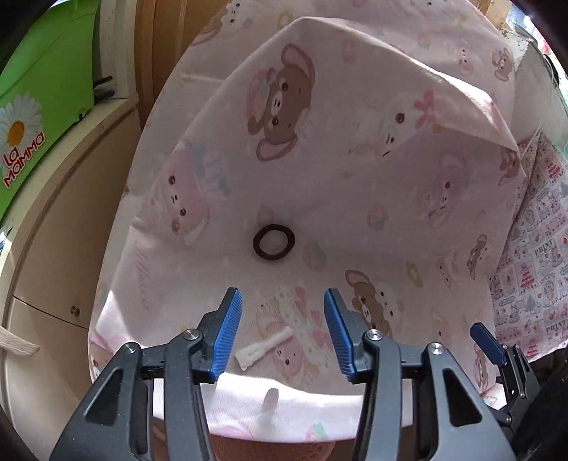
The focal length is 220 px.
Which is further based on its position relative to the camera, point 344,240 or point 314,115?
point 344,240

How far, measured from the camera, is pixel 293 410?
0.14 m

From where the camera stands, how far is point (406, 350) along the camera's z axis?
68 mm

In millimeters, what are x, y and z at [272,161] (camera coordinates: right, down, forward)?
(-9, -64, 177)

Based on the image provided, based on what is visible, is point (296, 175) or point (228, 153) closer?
point (228, 153)

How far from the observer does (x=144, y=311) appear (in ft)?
0.48

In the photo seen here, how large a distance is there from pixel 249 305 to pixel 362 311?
115 mm

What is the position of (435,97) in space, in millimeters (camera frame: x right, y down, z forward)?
(101, -92, 95)

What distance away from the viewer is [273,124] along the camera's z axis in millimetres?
157

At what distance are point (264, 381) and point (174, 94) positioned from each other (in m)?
0.28

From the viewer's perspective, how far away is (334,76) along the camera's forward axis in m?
0.12

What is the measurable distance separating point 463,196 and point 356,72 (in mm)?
165

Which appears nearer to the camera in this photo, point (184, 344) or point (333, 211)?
point (184, 344)

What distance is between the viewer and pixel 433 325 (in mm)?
213

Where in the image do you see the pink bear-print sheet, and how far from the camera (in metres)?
(355,199), 0.199 metres

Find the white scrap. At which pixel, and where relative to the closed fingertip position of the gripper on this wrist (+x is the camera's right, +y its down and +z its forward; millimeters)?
[263, 349], offset (-16, 60, 35)

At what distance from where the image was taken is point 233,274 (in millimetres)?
190

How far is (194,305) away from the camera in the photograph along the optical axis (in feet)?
0.55

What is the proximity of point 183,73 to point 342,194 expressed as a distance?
20.5 cm
